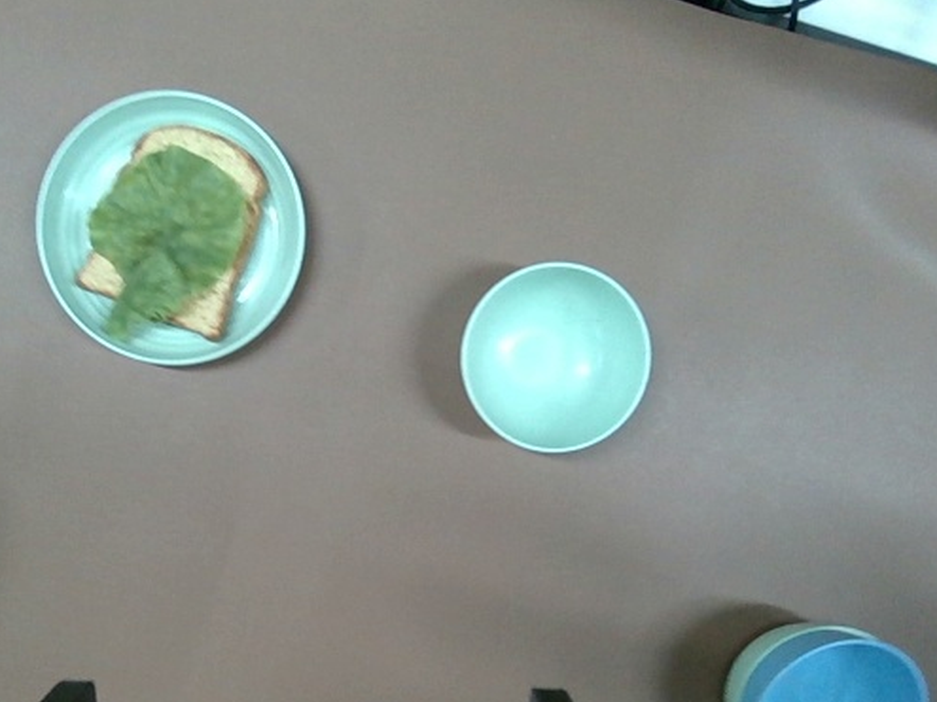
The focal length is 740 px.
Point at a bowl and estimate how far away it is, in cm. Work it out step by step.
Position in the image: (557, 349)
Edges: (460, 357), (650, 357)
Apparent span = 650 − 460 = 190 px
True span ≈ 13.6 cm
Depth = focal length × true span ÷ apparent span = 740 × 13.6 ÷ 190 = 53.0 cm
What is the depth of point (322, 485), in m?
0.59
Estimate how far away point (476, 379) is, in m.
0.54
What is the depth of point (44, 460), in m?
0.58
